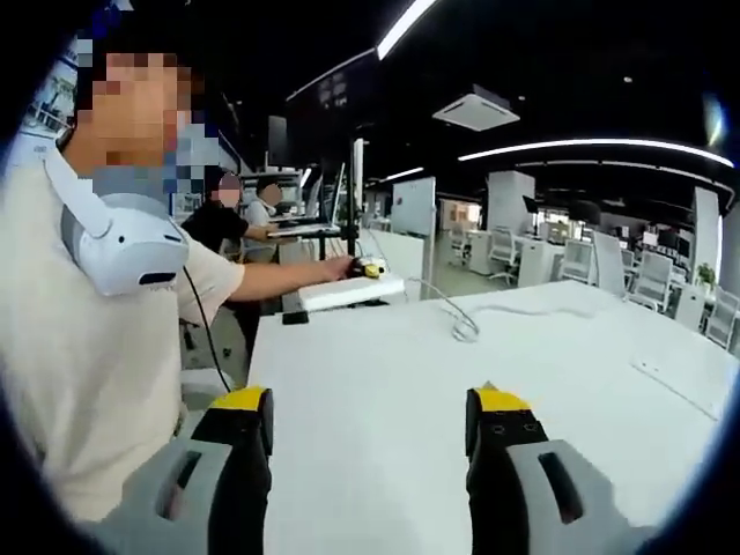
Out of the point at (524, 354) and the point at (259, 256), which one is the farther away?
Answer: point at (259, 256)
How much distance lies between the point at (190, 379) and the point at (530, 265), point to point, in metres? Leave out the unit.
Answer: 3.83
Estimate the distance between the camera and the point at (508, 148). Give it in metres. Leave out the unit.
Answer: 3.52
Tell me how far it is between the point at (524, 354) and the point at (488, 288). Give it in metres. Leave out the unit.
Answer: 3.34
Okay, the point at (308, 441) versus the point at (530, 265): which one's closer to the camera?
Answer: point at (308, 441)
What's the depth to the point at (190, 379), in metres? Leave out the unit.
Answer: 0.35
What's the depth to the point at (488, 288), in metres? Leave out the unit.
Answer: 3.30
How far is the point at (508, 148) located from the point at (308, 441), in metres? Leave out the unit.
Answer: 5.01
